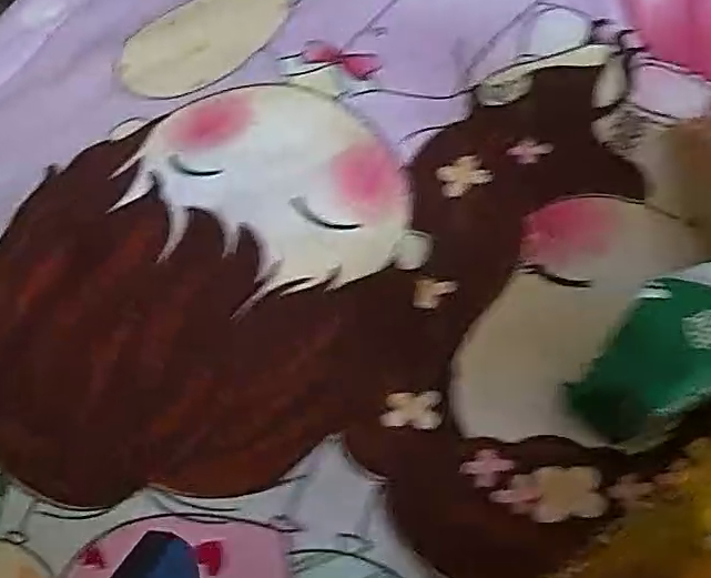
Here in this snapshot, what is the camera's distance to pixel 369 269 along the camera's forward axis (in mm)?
194

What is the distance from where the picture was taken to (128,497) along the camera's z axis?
0.166 meters

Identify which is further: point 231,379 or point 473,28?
point 473,28

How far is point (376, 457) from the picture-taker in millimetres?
167

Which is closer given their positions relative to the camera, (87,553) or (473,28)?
(87,553)

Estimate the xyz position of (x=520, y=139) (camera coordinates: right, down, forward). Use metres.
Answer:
(0.051, -0.048, 0.207)

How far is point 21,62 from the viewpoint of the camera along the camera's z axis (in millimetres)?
257

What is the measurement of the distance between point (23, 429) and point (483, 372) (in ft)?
0.428

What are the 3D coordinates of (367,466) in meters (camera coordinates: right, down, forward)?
(0.002, 0.044, 0.165)

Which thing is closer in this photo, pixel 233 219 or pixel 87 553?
pixel 87 553

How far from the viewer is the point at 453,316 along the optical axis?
7.27 inches

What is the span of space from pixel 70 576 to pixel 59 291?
85 mm

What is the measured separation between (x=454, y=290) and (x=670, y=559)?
9.4 centimetres

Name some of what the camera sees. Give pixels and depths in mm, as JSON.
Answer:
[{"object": "cartoon-print cloth", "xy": [262, 358], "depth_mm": 182}]

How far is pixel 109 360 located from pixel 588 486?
0.439 ft

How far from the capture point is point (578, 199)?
0.196m

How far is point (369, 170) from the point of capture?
20.7cm

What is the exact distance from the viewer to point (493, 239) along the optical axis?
19.4cm
